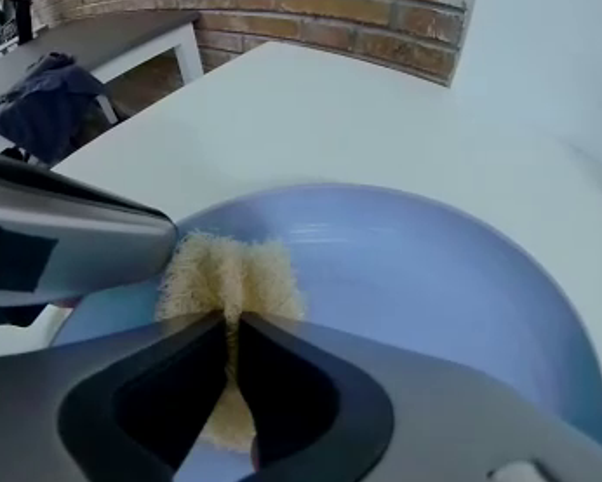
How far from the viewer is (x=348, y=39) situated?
16.66 inches

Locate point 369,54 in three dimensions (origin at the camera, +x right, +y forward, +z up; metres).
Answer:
(0.151, 0.431, 0.347)

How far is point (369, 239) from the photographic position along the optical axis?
5.59 inches

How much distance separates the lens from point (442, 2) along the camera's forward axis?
11.76 inches

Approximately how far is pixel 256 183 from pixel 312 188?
63 mm

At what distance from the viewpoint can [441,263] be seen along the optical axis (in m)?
0.14

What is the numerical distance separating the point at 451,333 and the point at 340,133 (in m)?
0.16

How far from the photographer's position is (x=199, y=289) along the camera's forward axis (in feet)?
0.39

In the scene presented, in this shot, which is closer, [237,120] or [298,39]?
[237,120]

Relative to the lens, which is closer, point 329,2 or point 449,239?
point 449,239

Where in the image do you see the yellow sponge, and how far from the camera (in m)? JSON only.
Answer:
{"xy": [225, 268], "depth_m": 0.121}

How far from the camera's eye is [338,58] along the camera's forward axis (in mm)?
289

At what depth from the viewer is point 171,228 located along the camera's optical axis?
0.11 meters

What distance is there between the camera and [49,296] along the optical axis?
59mm

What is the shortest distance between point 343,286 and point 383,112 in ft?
0.58

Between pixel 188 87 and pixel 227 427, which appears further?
pixel 188 87

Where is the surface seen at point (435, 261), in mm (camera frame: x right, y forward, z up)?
(71, 139, -13)

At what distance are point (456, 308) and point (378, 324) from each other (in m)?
0.04
